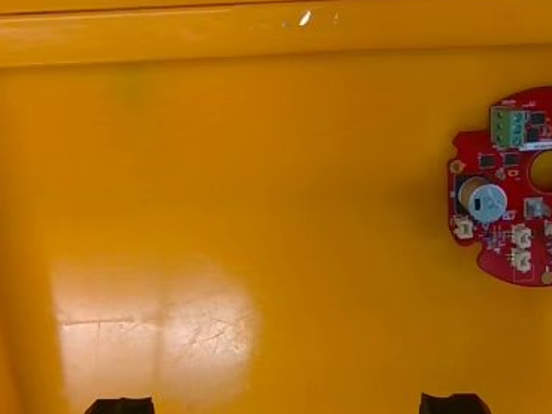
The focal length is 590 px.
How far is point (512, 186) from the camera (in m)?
0.26
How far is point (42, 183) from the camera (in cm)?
25.3
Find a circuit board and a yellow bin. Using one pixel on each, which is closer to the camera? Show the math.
Circuit board: at (506, 190), depth ≈ 25.7 cm
Yellow bin: at (215, 35), depth ≈ 17.4 cm
Compare the depths: 17.4 < 25.7
Closer to the camera: yellow bin
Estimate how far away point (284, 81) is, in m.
0.24
